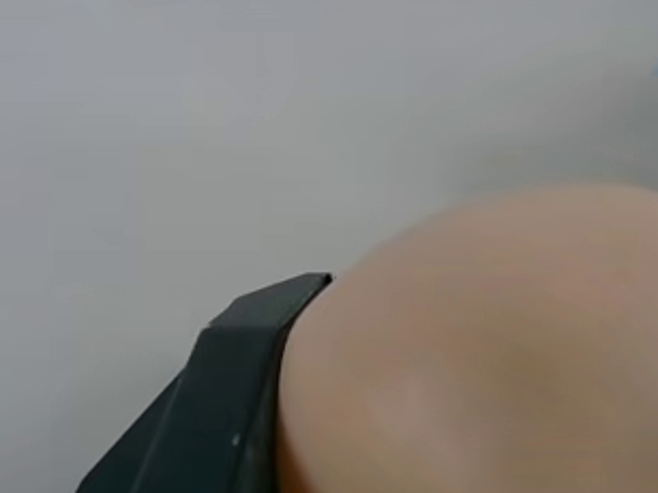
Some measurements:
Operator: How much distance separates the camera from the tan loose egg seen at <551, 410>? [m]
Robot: 0.062 meters.
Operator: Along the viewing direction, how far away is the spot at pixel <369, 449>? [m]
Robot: It's about 0.066 meters away.
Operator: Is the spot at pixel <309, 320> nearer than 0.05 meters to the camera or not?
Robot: Nope
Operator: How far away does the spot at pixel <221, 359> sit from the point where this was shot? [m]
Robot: The spot at pixel <221, 359> sits about 0.076 meters away.
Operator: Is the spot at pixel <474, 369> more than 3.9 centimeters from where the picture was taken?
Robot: Yep
